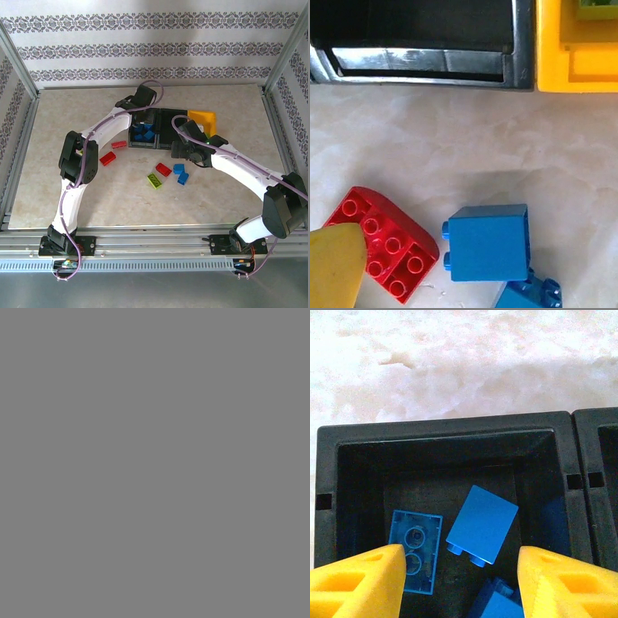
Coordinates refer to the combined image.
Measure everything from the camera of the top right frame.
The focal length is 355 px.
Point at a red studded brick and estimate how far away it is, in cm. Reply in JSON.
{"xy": [394, 243], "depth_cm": 19.2}
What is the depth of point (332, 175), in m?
0.220
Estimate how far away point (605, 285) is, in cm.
19.8
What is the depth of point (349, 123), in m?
0.222
